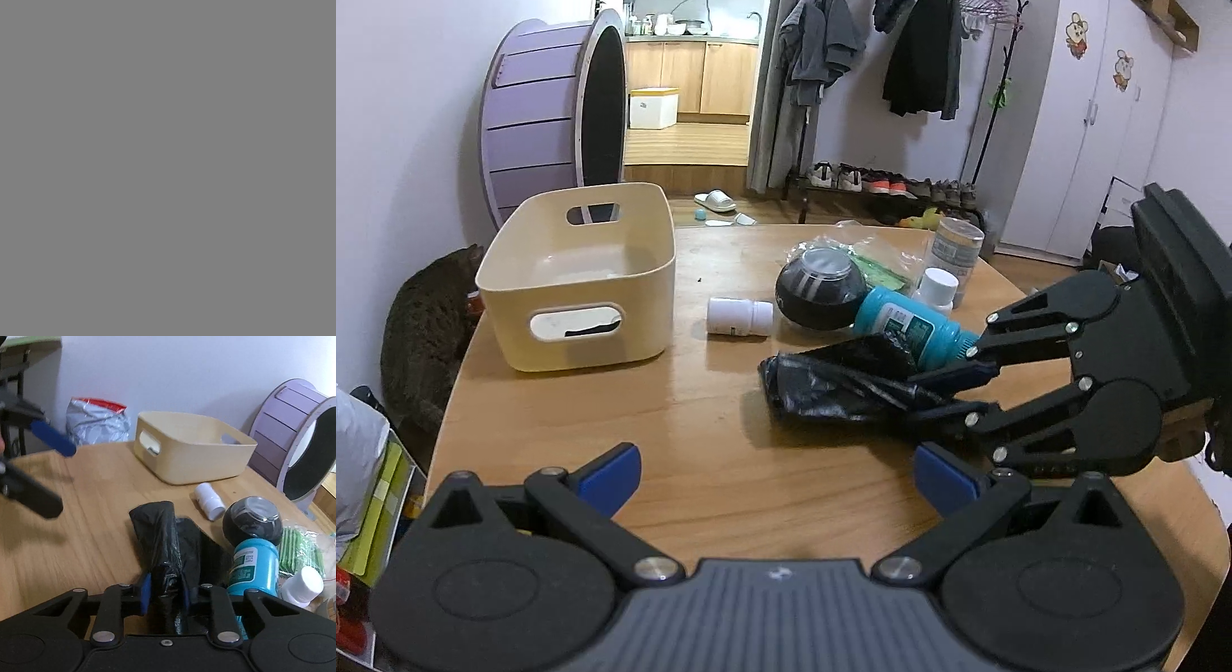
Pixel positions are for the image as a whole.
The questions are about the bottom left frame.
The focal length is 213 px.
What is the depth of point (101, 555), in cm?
19.6
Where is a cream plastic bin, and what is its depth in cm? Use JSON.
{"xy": [192, 445], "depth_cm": 24.9}
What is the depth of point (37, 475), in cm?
26.3
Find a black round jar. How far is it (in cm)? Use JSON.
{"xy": [252, 523], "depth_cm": 20.2}
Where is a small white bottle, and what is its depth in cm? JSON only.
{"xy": [208, 501], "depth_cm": 26.0}
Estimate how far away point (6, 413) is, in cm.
13.2
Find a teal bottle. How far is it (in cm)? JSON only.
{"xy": [253, 566], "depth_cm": 16.4}
